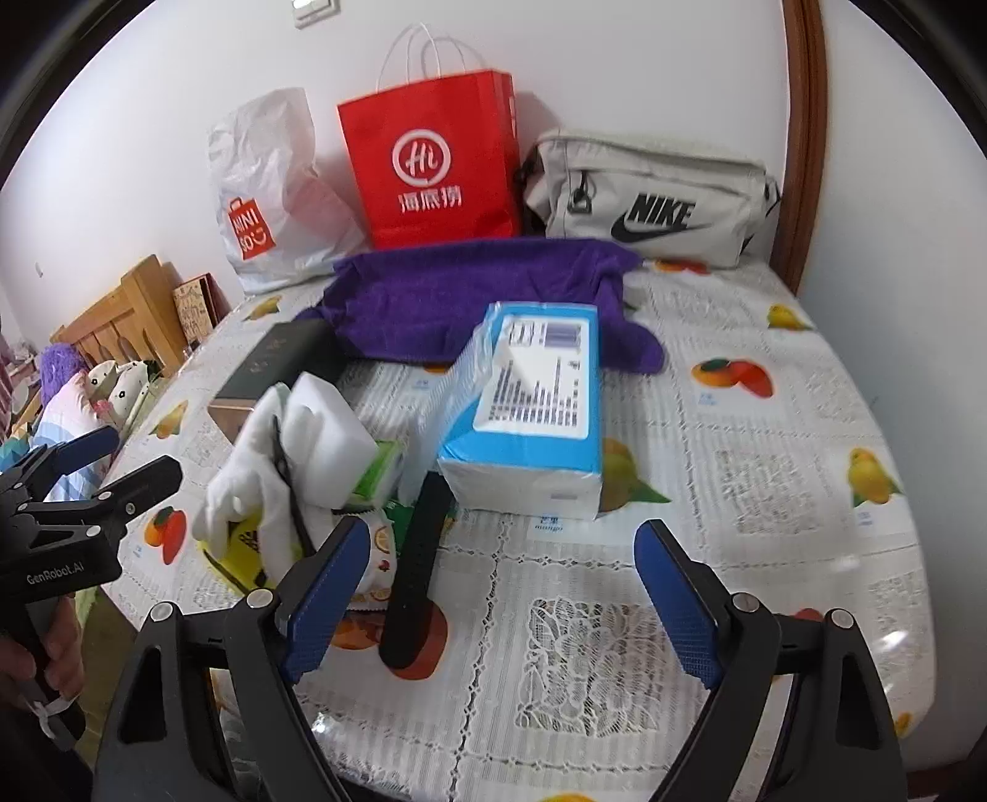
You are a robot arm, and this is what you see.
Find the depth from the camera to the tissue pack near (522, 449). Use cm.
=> 20.1 centimetres
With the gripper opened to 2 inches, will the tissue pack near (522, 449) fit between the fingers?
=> no
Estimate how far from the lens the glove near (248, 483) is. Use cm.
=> 19.2 centimetres
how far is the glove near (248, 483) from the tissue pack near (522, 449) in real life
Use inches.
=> 6.6 inches
